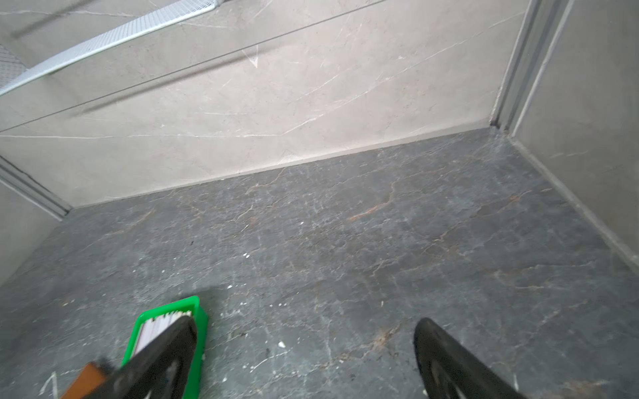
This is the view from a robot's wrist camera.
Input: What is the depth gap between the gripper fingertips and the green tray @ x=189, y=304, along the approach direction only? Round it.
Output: Approx. 6 in.
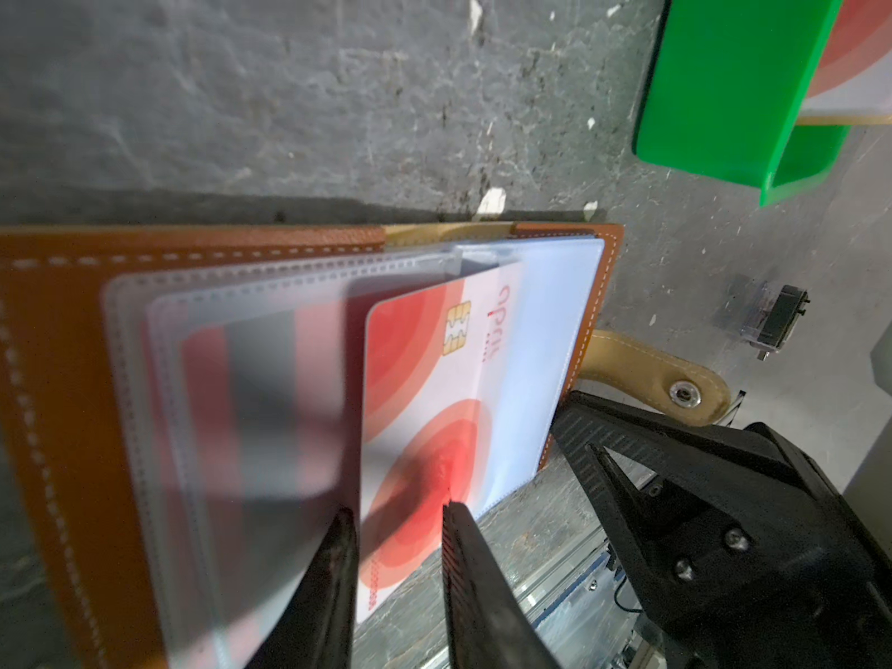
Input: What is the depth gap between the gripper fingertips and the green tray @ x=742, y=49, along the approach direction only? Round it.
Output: Approx. 2 in.
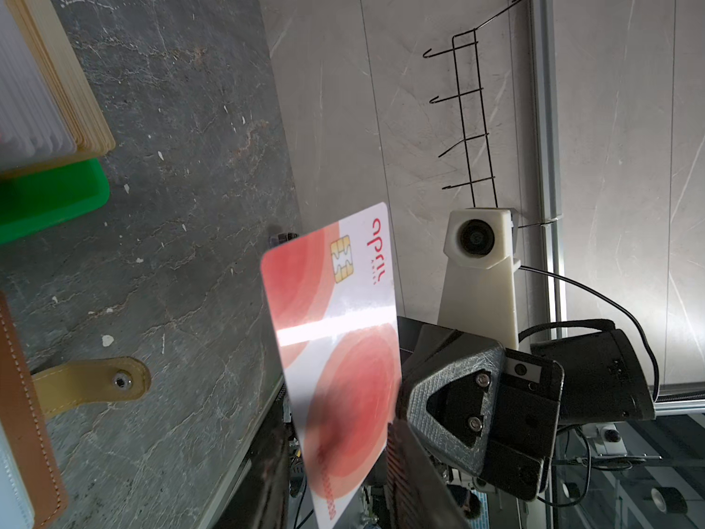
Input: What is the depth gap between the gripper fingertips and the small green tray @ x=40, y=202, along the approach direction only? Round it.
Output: Approx. 3 in.
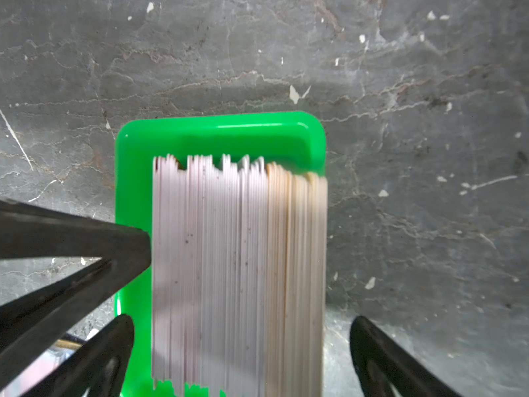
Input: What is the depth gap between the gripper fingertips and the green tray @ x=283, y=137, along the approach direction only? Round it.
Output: Approx. 1 in.
